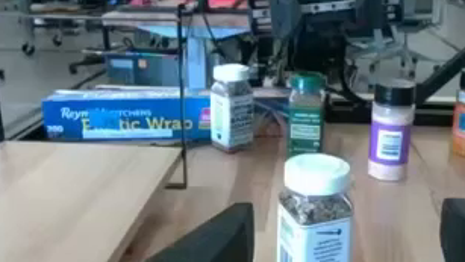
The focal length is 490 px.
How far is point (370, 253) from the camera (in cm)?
42.6
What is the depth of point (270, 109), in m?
0.69
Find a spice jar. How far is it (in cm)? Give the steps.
Pixel: (314, 232)
Opposite edges: (277, 232), (351, 235)
Apparent span = √((351 − 277)² + (235 − 232)²) = 74 px
Actual span ≈ 5.2 cm
Distance from the camera = focal length × actual span / apparent span = 490 × 5.2 / 74 = 34.4 cm
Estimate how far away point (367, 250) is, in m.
0.43
